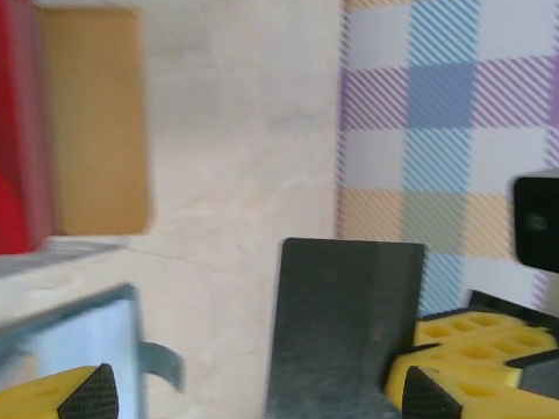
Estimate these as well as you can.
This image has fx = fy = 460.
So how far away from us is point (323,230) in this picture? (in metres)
approx. 0.604 metres
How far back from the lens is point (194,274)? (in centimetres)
approx. 34.8 centimetres
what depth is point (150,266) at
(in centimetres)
approx. 30.1 centimetres
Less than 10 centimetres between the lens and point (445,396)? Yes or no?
yes
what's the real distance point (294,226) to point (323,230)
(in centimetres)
approx. 9.6 centimetres
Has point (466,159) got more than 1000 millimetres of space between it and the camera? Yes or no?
no
